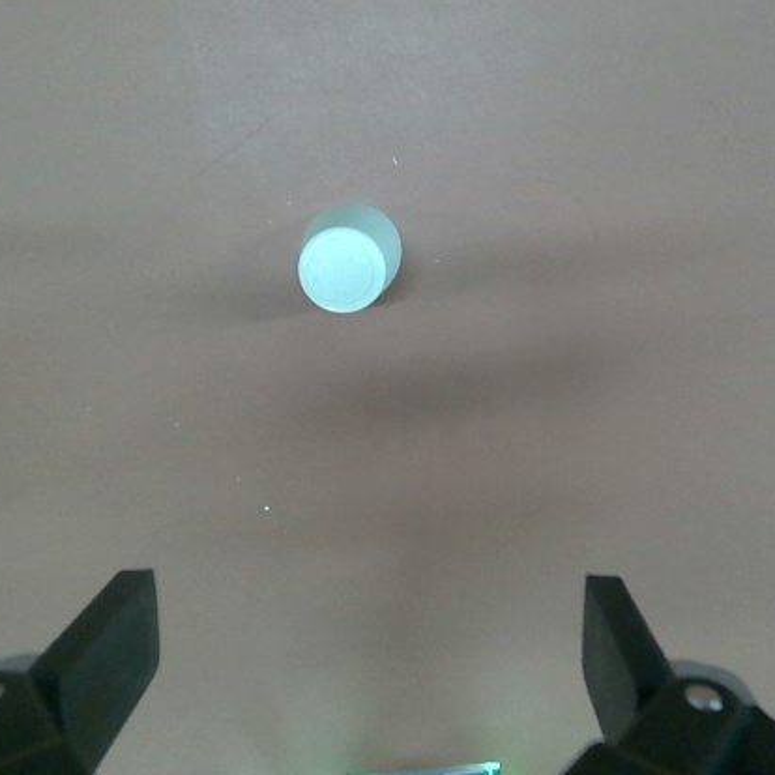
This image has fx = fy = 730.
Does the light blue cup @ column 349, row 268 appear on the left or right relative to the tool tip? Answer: left
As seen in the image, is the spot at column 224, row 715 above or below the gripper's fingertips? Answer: below
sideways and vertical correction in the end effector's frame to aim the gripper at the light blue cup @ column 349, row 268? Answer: left by 3.5 centimetres, up by 6.3 centimetres
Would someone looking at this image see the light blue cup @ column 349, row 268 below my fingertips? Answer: no
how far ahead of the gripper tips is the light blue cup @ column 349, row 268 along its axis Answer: 31.0 centimetres
